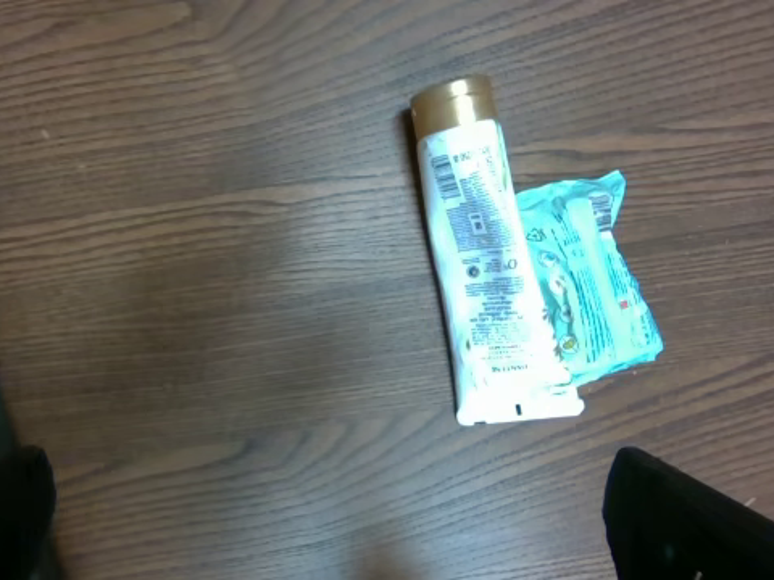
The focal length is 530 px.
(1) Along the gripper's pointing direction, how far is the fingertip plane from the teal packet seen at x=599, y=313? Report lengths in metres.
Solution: roughly 0.210 metres
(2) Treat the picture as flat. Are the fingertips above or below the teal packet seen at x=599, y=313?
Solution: below
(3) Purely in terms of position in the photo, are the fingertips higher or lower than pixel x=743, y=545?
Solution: higher
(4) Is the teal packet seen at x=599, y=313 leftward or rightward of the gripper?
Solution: right
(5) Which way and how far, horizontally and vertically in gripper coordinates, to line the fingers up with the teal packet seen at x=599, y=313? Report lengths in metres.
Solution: 0.171 metres to the right and 0.080 metres down
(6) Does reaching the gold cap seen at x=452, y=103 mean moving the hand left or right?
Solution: right
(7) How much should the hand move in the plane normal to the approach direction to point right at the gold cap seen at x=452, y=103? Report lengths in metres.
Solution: 0.074 metres to the right and 0.038 metres up
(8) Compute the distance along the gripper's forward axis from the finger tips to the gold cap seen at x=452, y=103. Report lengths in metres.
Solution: roughly 0.240 metres
